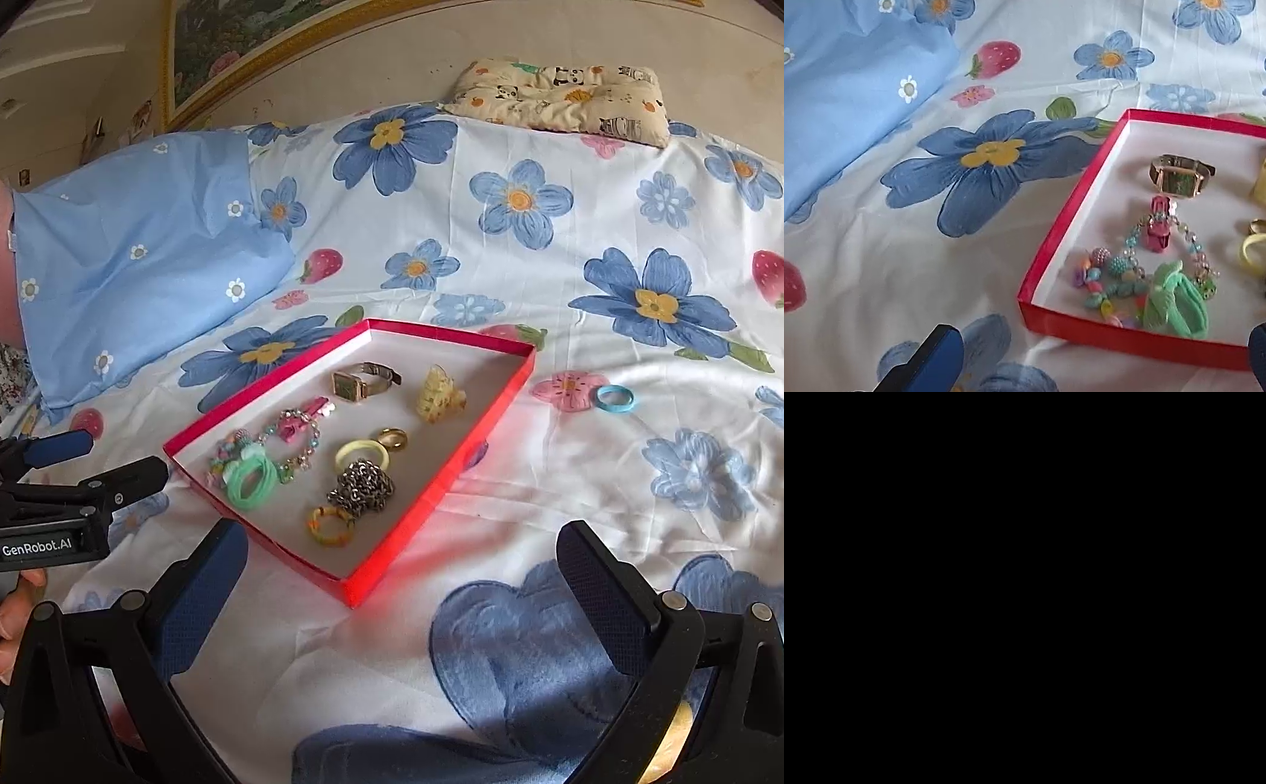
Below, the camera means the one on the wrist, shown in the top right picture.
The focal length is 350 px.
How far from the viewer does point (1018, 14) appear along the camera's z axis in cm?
65.1

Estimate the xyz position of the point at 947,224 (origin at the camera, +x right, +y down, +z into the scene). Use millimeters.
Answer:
(-79, 28, 344)

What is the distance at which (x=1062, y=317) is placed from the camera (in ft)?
0.56

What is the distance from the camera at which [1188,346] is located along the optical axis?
0.471ft

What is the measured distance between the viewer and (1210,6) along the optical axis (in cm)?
51.6

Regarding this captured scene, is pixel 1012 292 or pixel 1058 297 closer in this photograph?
pixel 1058 297

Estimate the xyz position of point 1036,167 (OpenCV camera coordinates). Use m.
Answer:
(0.012, -0.032, 0.380)

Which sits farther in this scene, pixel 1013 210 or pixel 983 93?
pixel 983 93

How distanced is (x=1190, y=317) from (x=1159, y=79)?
0.50 m

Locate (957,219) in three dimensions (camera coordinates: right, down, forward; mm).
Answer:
(-68, 22, 349)

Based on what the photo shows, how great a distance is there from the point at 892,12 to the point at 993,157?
58.8 centimetres

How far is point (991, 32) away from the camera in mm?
691

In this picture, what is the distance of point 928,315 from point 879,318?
0.152 feet

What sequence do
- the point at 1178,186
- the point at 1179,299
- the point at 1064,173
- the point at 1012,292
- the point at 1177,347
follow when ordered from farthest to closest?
the point at 1064,173, the point at 1178,186, the point at 1012,292, the point at 1179,299, the point at 1177,347

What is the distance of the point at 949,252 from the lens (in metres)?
0.30

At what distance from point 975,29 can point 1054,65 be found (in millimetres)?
214

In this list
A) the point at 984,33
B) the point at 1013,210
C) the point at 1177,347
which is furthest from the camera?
the point at 984,33

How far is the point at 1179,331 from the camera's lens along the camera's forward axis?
0.16 m

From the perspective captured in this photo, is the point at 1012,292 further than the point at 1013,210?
No

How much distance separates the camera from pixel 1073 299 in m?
0.21

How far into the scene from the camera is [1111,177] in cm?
31.7

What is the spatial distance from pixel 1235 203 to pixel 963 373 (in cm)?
25.2

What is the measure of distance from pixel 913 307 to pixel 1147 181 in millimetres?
231
